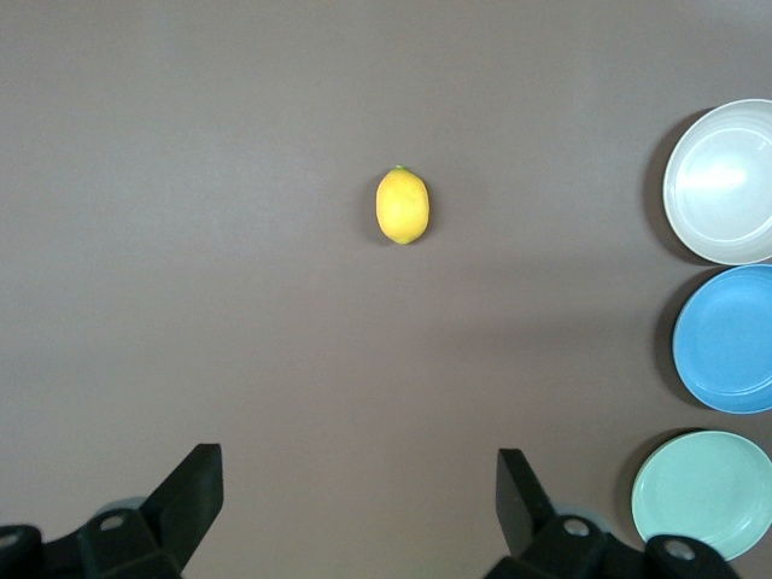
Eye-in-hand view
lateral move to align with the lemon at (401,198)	0.023 meters to the right
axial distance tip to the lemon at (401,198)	0.384 meters
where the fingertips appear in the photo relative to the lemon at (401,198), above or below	below
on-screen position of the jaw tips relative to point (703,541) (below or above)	above
